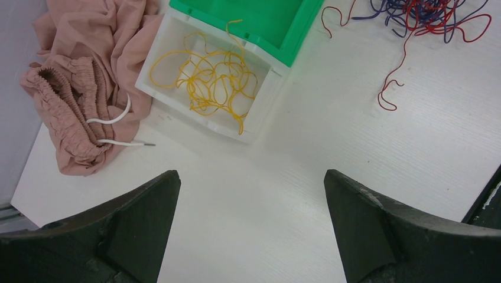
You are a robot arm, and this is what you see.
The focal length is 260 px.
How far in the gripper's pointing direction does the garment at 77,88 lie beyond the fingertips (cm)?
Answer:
approx. 25 centimetres
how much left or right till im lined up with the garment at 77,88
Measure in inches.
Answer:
11 inches to the left
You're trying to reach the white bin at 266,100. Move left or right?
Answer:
right
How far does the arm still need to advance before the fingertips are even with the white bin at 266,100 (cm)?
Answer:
approx. 19 centimetres
